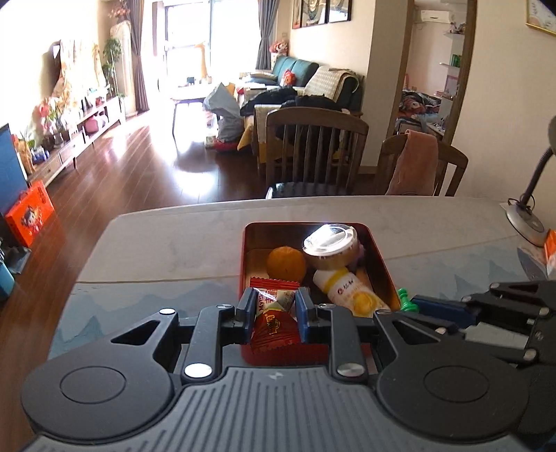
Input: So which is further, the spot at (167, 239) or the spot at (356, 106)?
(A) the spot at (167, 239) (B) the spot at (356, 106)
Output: B
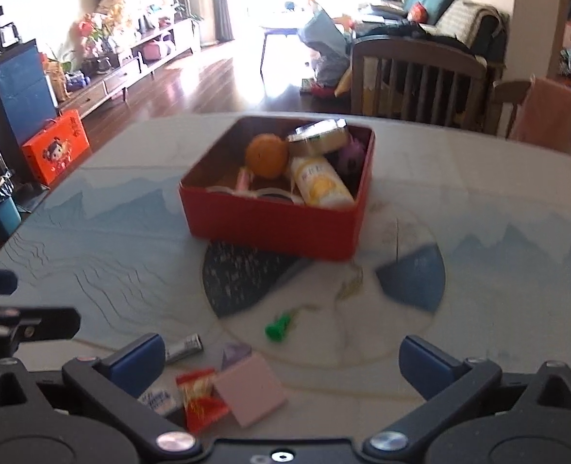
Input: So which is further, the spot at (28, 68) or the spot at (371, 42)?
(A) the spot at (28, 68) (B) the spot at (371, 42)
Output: A
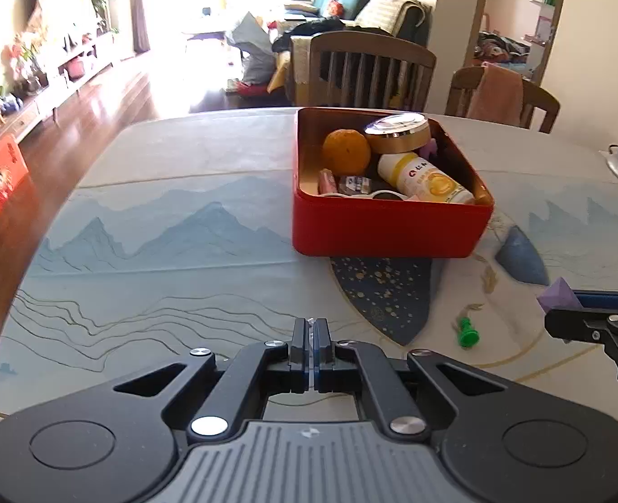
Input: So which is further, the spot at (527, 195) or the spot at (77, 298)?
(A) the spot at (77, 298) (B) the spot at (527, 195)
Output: B
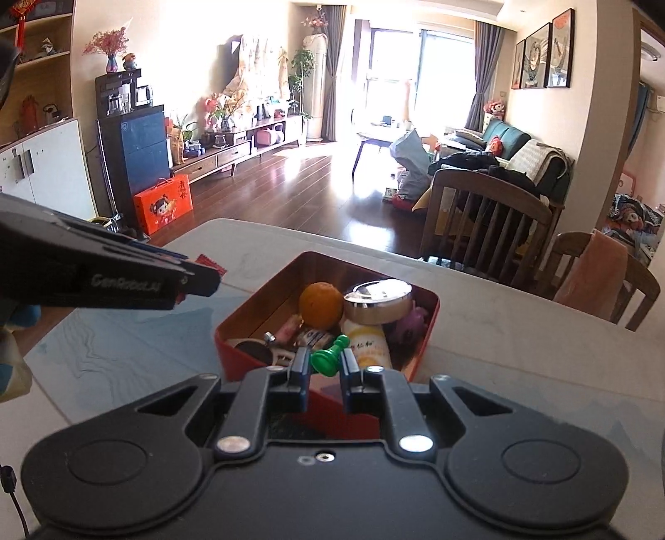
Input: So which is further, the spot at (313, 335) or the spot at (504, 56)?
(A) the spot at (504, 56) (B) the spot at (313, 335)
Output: A
